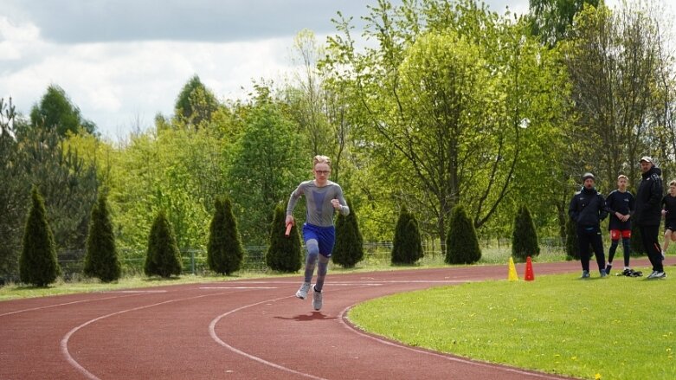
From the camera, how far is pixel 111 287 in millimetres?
27609

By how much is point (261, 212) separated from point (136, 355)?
1745 inches

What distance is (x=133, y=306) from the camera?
760 inches

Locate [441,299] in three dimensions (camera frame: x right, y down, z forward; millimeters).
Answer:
(1982, 2099, 18688)

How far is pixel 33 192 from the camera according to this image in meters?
29.3

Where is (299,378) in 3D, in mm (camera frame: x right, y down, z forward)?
(-381, 1846, 9500)

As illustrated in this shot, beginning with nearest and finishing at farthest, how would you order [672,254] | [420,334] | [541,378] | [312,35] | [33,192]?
[541,378]
[420,334]
[33,192]
[672,254]
[312,35]

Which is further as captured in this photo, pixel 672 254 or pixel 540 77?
pixel 540 77

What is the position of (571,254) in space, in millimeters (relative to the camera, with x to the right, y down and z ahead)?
(9573, 2624, 39781)

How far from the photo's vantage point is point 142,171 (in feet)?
244

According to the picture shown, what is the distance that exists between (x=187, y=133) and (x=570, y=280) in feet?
178

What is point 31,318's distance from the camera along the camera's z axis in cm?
1712

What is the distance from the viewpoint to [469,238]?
38469 mm

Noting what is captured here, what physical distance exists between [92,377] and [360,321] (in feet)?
19.0

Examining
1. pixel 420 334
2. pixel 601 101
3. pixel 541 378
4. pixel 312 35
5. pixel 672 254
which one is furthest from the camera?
pixel 312 35

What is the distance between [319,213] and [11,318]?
6057 millimetres

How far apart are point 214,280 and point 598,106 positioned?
26306 mm

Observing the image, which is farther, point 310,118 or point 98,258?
point 310,118

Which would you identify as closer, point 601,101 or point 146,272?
point 146,272

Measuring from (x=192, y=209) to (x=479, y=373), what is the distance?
39.2 metres

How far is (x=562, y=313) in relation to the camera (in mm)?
14609

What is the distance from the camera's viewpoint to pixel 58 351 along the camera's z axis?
11914mm

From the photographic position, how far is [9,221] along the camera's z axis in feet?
113
